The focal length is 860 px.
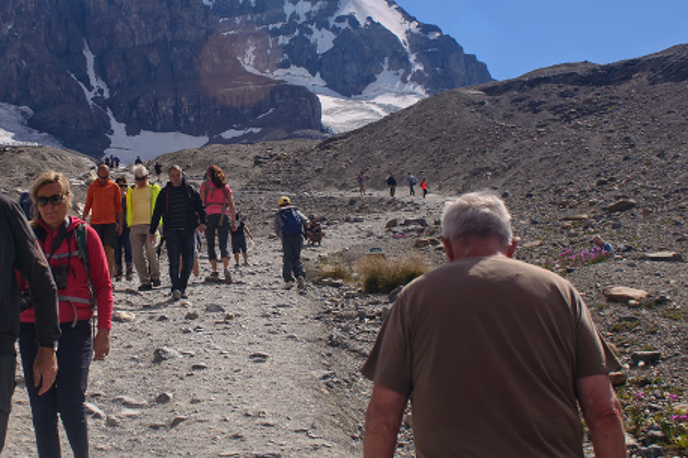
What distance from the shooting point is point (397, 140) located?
6605cm

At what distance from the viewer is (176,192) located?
11767mm

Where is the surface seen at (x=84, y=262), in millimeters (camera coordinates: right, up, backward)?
(-1571, -201, -5076)

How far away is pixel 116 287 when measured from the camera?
13.8 metres

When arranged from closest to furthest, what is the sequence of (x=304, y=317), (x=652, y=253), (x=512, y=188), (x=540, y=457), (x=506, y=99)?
(x=540, y=457), (x=304, y=317), (x=652, y=253), (x=512, y=188), (x=506, y=99)

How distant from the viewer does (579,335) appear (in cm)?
268

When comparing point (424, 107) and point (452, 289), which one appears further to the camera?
point (424, 107)

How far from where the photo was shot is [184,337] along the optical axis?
985cm

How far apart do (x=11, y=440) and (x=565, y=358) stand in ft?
16.6

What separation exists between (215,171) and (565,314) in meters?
11.1

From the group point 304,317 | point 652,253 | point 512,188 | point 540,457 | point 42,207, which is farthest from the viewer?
point 512,188

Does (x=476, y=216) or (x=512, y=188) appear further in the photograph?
(x=512, y=188)

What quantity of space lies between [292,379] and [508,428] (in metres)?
5.78

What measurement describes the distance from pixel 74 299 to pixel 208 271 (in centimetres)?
1305

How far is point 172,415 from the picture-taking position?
694cm

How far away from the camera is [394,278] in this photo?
13759 millimetres

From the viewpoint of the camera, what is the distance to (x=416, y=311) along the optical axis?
2.67 m

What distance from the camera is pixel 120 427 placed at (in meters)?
6.67

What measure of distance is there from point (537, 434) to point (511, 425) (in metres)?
0.08

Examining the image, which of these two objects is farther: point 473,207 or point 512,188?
point 512,188

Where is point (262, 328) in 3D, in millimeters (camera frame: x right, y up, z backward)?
(-1029, -1238, -10600)

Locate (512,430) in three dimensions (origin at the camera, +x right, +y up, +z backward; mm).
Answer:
(488, -590, -2544)

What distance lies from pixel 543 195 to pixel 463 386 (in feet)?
118
